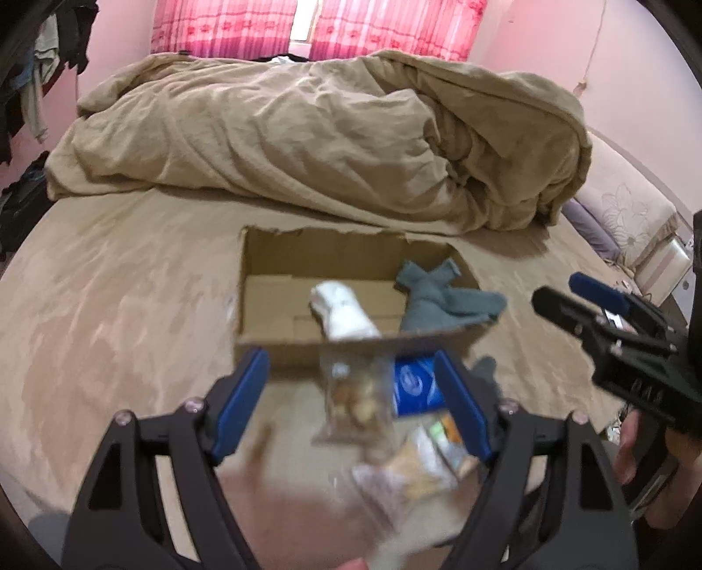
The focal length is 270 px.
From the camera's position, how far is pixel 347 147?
361mm

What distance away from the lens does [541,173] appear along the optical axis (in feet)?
1.184

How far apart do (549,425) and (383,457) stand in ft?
0.594

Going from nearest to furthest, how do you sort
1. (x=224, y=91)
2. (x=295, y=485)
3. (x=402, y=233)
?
(x=295, y=485), (x=402, y=233), (x=224, y=91)

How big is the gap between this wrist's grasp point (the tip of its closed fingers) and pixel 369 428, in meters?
0.109

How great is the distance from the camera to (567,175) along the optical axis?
387 mm

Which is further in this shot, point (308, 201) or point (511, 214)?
point (511, 214)

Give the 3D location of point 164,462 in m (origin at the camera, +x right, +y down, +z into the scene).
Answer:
(-0.154, 0.149, 0.147)

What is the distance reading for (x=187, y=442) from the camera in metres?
0.058

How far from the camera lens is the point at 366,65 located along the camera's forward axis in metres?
0.451

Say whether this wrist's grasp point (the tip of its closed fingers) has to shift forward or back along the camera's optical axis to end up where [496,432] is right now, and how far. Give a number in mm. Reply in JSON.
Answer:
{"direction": "back", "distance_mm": 64}

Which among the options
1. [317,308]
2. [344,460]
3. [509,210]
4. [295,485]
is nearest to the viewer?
[295,485]

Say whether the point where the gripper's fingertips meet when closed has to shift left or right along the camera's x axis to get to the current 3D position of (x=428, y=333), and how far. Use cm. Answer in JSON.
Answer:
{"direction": "right", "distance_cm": 6.6}

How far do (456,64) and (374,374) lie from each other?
18.76 inches

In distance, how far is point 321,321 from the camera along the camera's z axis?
27.4cm

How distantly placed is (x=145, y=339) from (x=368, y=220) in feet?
1.162

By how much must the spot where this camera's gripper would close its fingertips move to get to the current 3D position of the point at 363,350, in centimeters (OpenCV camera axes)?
(1.2, 2.0, 8.6)

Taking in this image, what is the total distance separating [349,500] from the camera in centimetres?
17.2

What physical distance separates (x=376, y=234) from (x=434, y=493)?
0.277 meters

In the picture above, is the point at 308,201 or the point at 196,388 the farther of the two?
the point at 308,201

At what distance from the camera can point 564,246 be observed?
0.679 meters

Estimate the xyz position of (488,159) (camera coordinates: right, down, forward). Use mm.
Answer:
(260, -230, 413)

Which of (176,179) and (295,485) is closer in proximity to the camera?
(295,485)

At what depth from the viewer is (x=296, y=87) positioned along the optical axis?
0.387 metres

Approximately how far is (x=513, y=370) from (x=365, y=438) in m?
0.228

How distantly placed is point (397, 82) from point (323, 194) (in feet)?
0.992

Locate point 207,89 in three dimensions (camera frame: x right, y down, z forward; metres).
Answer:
(-0.249, -0.342, 0.332)
